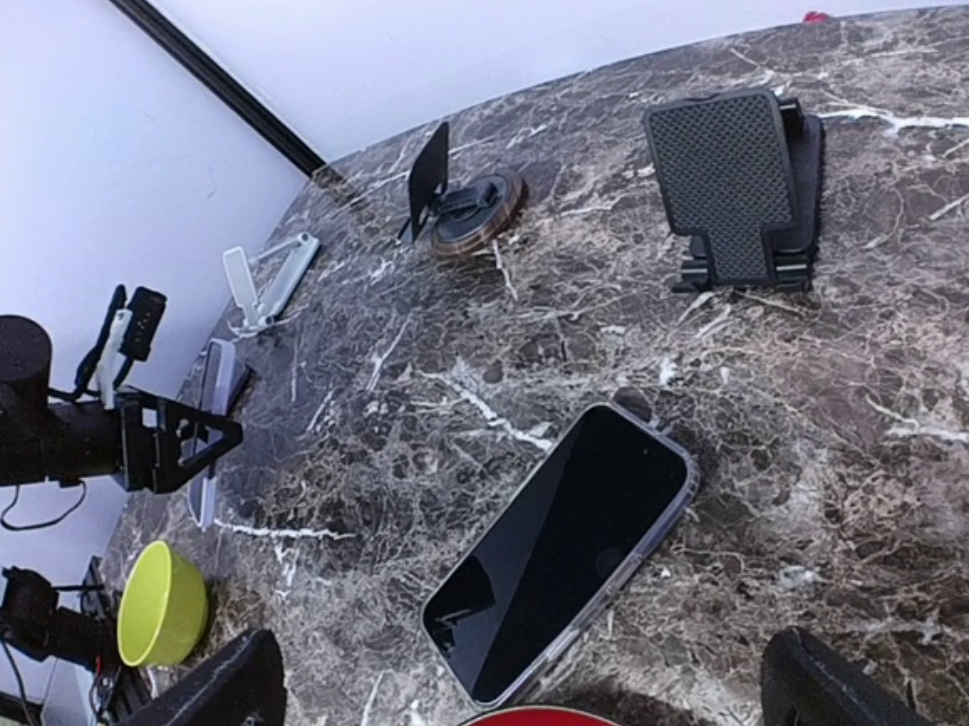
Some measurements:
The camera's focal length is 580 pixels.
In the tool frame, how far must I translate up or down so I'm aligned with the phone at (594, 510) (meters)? Down 0.074m
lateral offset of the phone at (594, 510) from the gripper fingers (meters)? Right 0.031m
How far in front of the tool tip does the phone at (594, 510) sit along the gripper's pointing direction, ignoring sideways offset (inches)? 5.5in
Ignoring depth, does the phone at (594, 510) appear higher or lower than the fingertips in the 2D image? Higher
